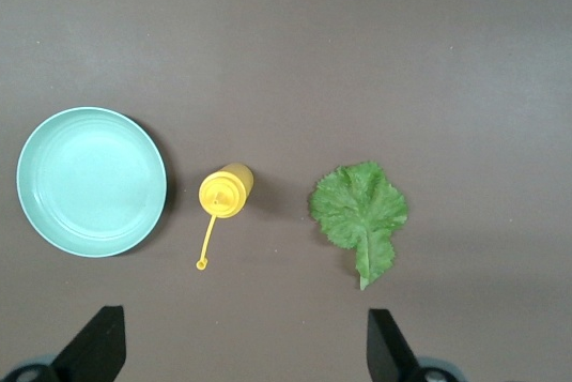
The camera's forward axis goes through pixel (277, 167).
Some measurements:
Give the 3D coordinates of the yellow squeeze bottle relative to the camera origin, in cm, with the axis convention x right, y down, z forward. (-5.0, 2.0, 40.8)
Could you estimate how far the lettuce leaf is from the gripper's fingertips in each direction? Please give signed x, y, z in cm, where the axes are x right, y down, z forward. (11.9, -0.4, 38.7)
